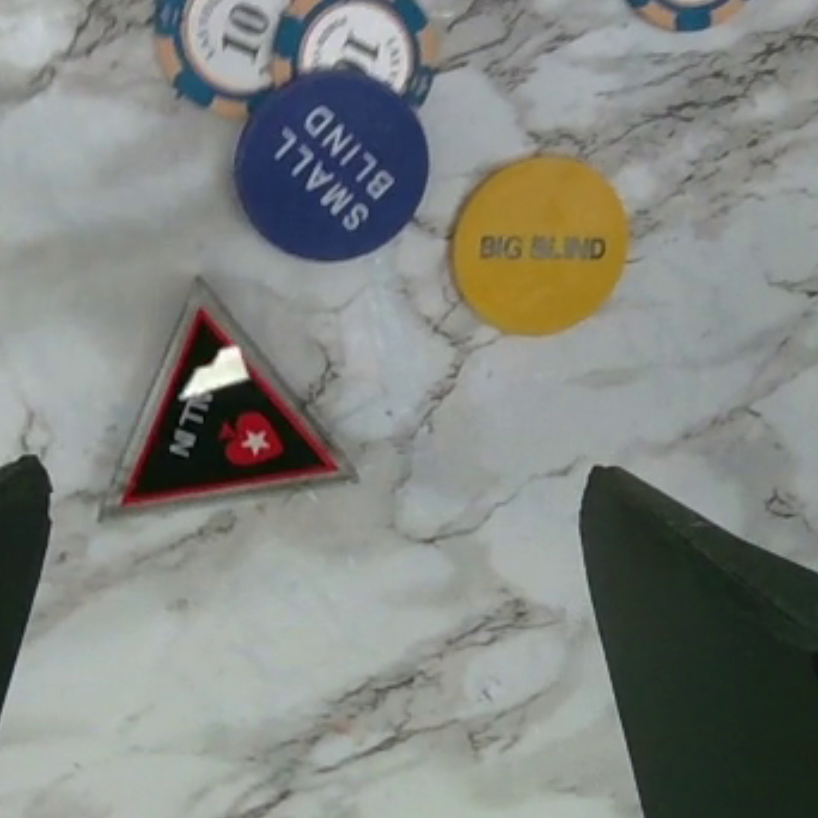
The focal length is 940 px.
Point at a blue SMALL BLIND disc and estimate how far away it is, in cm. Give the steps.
Position in the image: (328, 166)
Edges: (262, 236), (401, 97)
Size in pixels = sqrt((401 - 262)^2 + (236 - 97)^2) = 197 px
Actual size ≈ 4.7 cm
Depth = focal length * actual size / size in pixels = 940 * 4.7 / 197 = 22.4 cm
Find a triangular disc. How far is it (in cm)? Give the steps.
Position in the image: (223, 419)
Edges: (199, 280), (233, 490)
Size in pixels = sqrt((233 - 199)^2 + (490 - 280)^2) = 213 px
Actual size ≈ 5.7 cm
Depth = focal length * actual size / size in pixels = 940 * 5.7 / 213 = 25.2 cm
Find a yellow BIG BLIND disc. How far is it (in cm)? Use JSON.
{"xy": [539, 245], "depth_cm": 24.6}
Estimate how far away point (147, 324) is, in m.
0.24
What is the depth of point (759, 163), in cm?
25.2
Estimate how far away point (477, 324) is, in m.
0.25
